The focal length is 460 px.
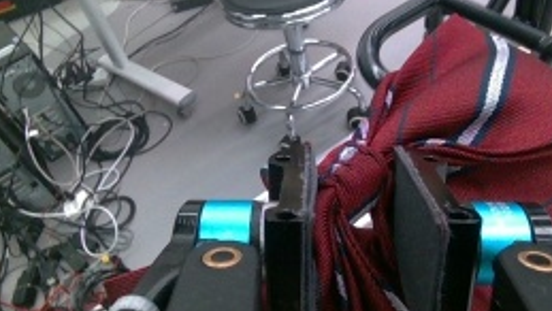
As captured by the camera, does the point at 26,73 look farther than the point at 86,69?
No

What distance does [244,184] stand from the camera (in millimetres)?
1305

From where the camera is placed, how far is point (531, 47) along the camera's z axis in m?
0.133

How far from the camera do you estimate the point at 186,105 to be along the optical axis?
5.113 feet

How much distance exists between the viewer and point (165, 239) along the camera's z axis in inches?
48.74

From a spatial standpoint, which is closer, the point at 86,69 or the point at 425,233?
the point at 425,233

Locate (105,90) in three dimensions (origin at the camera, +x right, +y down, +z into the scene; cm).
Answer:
(-62.6, -24.0, 176.3)

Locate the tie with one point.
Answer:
(497, 122)

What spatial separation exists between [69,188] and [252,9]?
0.776 meters

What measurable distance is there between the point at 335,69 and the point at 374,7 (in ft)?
1.455

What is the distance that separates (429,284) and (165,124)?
5.062ft

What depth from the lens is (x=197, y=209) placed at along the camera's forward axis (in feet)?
0.291

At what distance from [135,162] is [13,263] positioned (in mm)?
420

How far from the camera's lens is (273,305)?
8.1 centimetres

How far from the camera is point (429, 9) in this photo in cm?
17.0

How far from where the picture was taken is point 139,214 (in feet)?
4.330

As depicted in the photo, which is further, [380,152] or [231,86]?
[231,86]

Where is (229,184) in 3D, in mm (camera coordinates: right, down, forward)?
(-129, 82, 1318)
